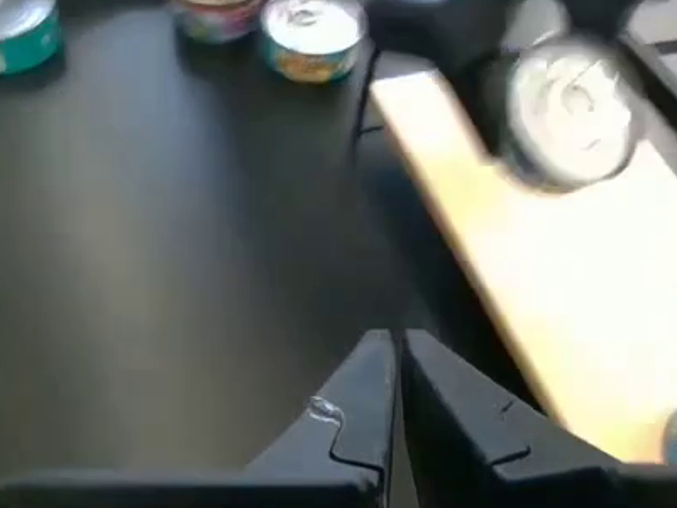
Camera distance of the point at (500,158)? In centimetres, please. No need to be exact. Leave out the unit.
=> 30
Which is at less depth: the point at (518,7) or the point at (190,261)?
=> point at (518,7)
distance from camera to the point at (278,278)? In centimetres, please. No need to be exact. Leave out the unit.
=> 38
